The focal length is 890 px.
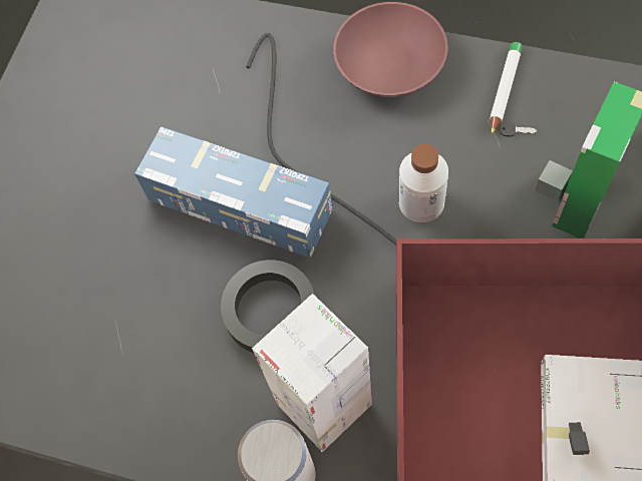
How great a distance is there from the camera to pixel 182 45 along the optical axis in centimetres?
120.3

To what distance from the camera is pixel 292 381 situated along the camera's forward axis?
786 mm

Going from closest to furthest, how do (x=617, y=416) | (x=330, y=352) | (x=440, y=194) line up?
(x=330, y=352)
(x=617, y=416)
(x=440, y=194)

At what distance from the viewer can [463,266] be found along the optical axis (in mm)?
975

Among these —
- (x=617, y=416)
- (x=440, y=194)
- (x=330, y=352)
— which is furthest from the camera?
(x=440, y=194)

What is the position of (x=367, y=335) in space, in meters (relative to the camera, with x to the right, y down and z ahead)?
(0.053, 0.108, 1.013)

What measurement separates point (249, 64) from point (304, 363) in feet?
1.703

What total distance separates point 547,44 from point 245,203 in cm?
128.7

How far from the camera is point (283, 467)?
836 mm

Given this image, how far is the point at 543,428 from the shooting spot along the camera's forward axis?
95.2 cm

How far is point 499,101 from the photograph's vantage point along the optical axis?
1113mm

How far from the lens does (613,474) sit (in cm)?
89.9

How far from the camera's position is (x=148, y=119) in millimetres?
1156

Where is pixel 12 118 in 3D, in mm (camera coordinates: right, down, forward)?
(-408, -161, 1172)

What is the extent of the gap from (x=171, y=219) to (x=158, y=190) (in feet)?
0.154

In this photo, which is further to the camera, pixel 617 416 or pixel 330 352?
pixel 617 416

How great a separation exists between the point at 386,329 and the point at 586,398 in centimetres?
22.7

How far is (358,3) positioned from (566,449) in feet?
4.871

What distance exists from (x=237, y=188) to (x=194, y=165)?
0.062 meters

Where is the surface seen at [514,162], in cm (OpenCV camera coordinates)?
(23.6, -9.5, 109.2)

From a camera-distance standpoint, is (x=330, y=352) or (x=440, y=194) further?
(x=440, y=194)

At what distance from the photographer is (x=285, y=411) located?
967 millimetres
